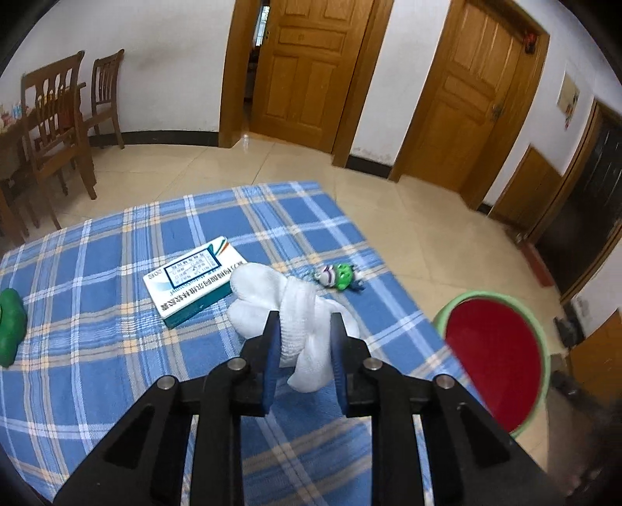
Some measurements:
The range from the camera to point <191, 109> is 1.38 m.
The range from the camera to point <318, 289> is 0.22 m.
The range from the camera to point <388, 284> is 0.24 m.
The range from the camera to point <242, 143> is 1.73 m.
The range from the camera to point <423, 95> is 1.23 m.
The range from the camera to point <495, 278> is 1.23 m.
